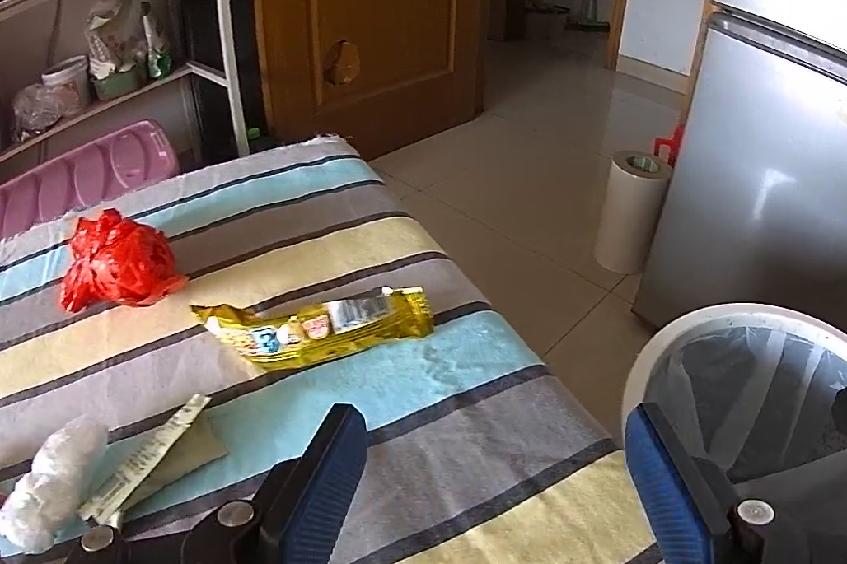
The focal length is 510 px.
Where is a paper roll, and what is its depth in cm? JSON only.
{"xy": [639, 181], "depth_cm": 95.6}
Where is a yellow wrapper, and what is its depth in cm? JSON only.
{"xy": [333, 329], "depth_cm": 21.6}
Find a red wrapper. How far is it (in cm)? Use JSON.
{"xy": [123, 263], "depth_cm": 20.5}
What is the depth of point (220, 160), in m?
1.206
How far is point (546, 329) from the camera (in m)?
0.962
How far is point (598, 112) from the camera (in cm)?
191.5
